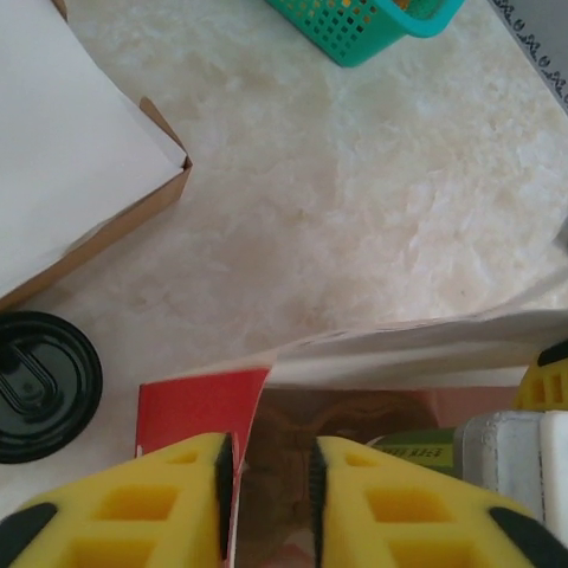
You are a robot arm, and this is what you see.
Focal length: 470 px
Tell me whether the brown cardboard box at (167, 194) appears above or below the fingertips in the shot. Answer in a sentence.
In the shot, the brown cardboard box at (167, 194) is above the fingertips.

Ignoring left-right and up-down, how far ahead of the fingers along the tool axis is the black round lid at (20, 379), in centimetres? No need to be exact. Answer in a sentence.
For the fingertips to be even with the black round lid at (20, 379), the arm must advance 16 centimetres.

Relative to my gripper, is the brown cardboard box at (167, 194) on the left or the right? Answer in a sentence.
From the hand's current position, the brown cardboard box at (167, 194) is to the left.

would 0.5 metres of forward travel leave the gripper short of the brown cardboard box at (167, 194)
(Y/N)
N

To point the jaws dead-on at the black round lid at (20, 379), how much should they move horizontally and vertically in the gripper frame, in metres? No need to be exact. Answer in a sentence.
The sideways and vertical offset from the gripper's axis to the black round lid at (20, 379) is 0.16 metres to the left and 0.10 metres down.

